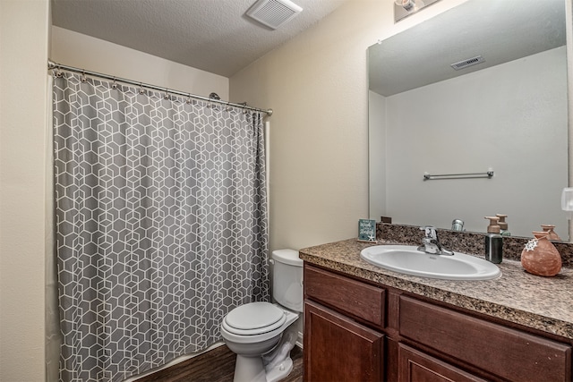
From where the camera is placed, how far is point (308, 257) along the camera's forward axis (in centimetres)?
123

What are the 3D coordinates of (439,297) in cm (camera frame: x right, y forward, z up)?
(46, 80, -32)

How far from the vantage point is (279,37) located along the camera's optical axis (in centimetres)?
207

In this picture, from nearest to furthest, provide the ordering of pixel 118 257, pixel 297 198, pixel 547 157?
pixel 547 157 < pixel 118 257 < pixel 297 198

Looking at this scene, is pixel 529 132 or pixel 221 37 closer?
pixel 529 132

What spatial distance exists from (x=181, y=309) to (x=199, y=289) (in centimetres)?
17

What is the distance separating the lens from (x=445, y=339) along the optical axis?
31.0 inches

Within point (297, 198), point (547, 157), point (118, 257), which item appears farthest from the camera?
point (297, 198)

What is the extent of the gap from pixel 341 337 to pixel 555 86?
4.31ft

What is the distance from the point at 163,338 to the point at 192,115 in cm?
157

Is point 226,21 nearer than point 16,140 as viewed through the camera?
No

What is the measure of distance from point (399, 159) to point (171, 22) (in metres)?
1.85

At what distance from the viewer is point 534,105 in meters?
1.07

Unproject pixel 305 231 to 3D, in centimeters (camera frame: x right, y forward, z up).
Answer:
(15, 200, -31)

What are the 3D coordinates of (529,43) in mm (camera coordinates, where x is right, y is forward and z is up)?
(1016, 1101, 617)

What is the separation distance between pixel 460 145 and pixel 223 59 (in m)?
2.09

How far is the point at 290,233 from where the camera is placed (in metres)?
2.13

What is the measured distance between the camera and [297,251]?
2.02 metres

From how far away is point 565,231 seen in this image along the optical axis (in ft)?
3.33

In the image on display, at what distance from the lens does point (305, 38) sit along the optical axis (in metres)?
1.98

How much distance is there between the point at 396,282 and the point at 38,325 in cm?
160

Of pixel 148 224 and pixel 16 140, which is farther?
pixel 148 224

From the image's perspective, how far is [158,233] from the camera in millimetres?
1770
